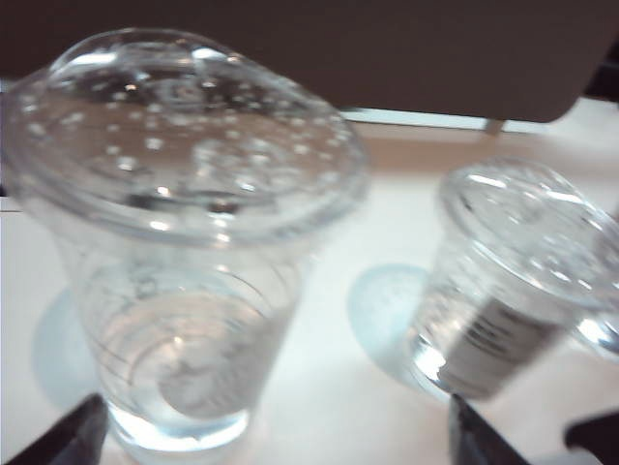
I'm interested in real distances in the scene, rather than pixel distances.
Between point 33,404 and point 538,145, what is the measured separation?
59.6 centimetres

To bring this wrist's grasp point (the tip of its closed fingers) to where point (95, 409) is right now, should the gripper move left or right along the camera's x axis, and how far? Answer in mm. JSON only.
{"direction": "left", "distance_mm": 35}

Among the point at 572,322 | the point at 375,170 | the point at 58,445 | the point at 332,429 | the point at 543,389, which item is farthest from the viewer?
the point at 375,170

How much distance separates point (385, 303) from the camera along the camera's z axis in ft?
0.961

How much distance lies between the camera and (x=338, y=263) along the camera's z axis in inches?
12.32

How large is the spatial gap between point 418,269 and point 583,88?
0.393m

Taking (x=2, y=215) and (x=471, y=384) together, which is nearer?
(x=471, y=384)

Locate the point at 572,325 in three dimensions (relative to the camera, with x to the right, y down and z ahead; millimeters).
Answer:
(110, 40, 192)

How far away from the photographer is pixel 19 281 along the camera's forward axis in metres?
0.240

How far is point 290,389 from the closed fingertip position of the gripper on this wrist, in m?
0.141

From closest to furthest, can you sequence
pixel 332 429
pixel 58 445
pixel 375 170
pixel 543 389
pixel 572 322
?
pixel 58 445, pixel 572 322, pixel 332 429, pixel 543 389, pixel 375 170

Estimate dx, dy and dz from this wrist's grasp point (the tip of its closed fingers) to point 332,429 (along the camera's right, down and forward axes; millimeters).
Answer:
(16, 59, 123)

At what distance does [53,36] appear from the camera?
1.154 feet

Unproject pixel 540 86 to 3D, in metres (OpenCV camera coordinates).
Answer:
(0.267, -0.177, 0.531)

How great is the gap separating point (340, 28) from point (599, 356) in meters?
0.345

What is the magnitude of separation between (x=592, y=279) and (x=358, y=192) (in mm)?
220

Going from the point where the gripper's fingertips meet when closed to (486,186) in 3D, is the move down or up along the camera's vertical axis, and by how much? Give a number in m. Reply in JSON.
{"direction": "up", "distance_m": 0.061}

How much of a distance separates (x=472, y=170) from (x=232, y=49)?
0.275 m

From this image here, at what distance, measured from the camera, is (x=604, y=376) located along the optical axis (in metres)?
0.291

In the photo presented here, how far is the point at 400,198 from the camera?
0.400m

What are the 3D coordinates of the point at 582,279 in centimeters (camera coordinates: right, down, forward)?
(11.0, 1.9, 18.3)

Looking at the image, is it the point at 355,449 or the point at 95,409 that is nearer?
the point at 95,409

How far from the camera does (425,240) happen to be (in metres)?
0.359

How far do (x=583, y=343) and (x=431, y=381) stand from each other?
0.138 metres

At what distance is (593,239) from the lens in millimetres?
204

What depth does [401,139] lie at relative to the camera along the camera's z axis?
49.4cm
